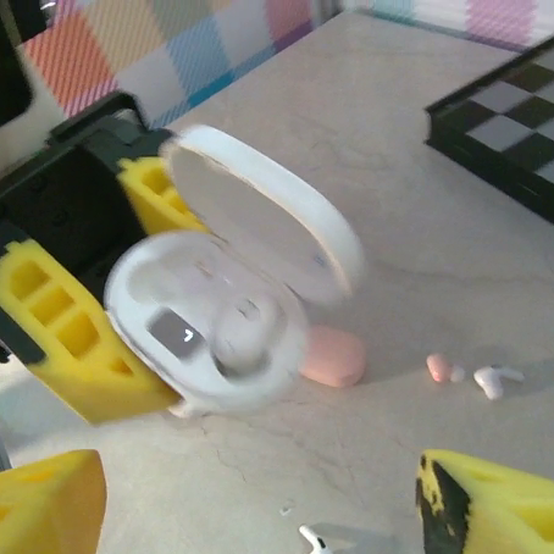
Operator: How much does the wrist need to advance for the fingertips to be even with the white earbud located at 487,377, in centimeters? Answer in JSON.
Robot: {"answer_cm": 20.7}
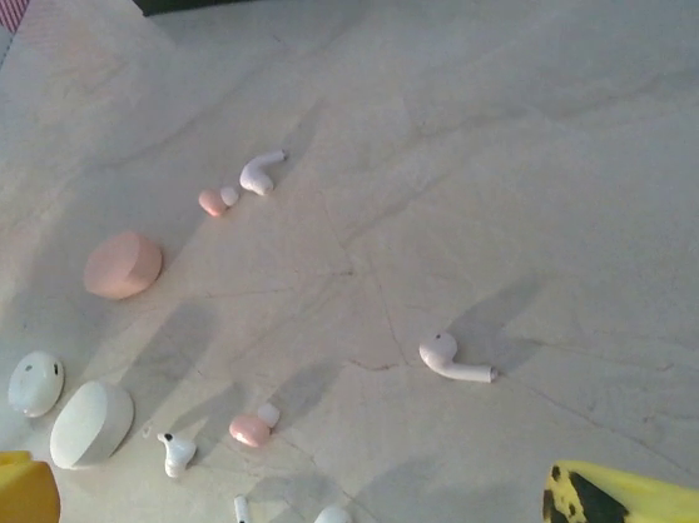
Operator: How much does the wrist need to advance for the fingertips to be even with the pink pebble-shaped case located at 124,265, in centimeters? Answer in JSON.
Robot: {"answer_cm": 23.5}
